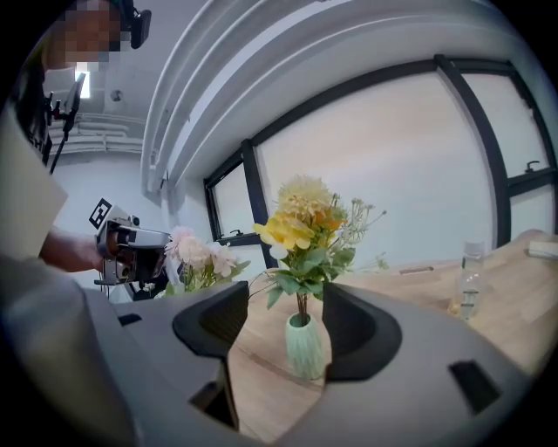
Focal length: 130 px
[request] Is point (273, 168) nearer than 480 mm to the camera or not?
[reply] no
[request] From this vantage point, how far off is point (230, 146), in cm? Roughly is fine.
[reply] about 114 cm
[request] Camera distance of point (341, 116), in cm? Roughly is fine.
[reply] about 70 cm
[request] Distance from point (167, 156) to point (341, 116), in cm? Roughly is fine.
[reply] about 175 cm
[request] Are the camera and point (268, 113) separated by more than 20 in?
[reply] yes
